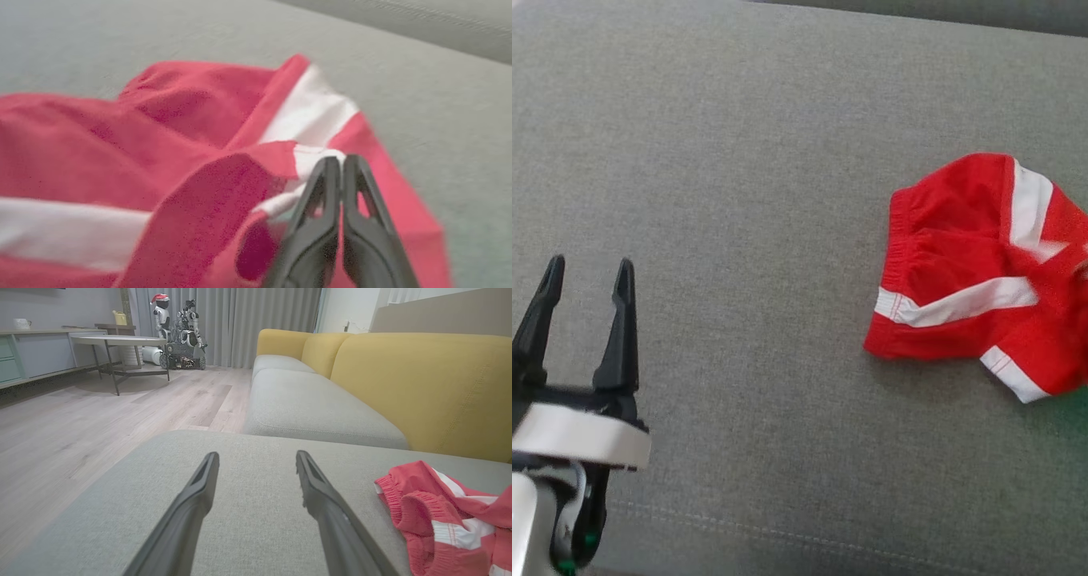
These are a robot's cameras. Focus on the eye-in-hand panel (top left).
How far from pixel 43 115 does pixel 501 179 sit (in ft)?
0.74

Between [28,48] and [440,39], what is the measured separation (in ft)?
1.38

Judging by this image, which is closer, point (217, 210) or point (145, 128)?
point (217, 210)

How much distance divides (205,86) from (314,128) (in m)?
0.07

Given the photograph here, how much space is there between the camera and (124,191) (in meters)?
0.18

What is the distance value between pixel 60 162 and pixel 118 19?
0.25 metres

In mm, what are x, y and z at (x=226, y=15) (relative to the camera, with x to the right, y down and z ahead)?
(-26, -120, 380)

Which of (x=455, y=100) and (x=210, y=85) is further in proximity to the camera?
(x=455, y=100)

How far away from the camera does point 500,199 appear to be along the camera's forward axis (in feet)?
0.63

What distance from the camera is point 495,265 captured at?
0.17 metres

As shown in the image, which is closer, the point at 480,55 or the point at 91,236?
the point at 91,236

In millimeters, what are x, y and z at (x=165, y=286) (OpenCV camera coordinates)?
(-29, 46, 136)

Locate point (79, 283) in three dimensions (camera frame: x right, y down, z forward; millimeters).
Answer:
(-62, 50, 156)

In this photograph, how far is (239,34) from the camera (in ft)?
1.14

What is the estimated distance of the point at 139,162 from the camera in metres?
0.19

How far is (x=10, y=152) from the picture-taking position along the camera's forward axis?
0.536 ft

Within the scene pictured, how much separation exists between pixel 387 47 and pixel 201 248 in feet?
0.84

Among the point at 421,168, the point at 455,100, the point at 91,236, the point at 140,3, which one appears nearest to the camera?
the point at 91,236

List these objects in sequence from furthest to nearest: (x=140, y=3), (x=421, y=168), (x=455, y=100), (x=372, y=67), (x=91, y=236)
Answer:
(x=140, y=3) > (x=372, y=67) > (x=455, y=100) > (x=421, y=168) > (x=91, y=236)

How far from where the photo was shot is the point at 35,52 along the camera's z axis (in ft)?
1.14

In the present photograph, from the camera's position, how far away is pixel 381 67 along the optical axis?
30.0 centimetres

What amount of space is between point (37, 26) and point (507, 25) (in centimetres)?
48.5

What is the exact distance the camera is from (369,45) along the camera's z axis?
12.87 inches
